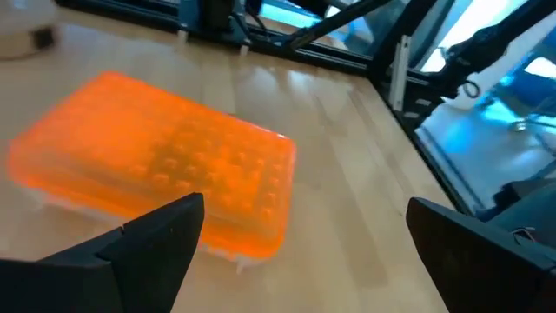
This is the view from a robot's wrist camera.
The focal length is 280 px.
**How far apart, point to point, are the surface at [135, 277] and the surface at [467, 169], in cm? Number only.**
273.1

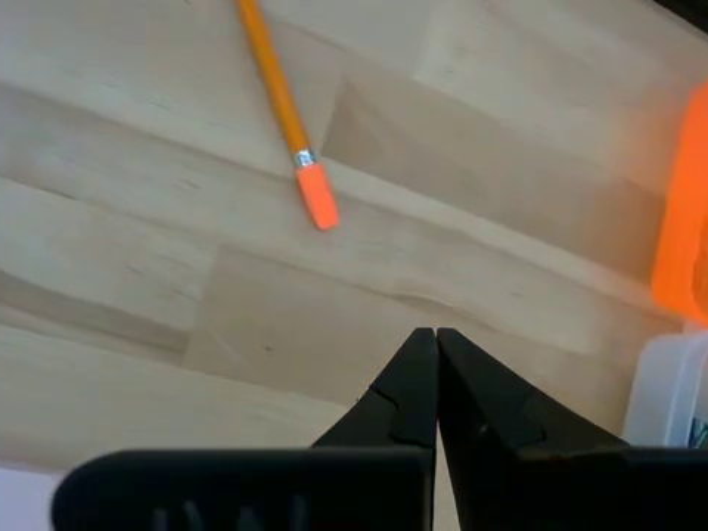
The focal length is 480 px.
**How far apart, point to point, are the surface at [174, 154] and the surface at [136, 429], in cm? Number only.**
10.2

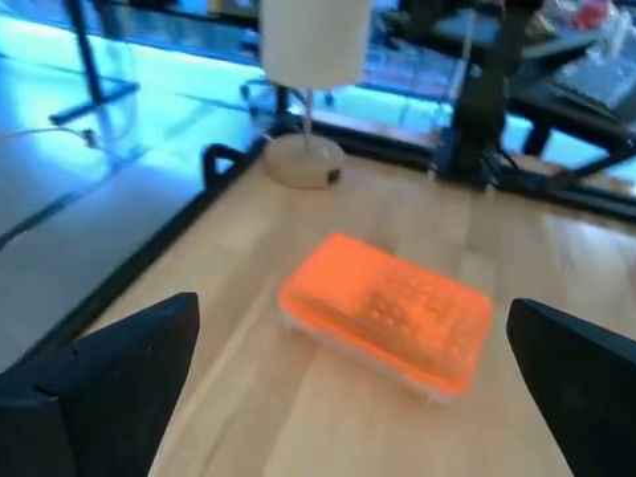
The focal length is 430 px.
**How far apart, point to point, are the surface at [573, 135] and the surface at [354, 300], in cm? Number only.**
77.4

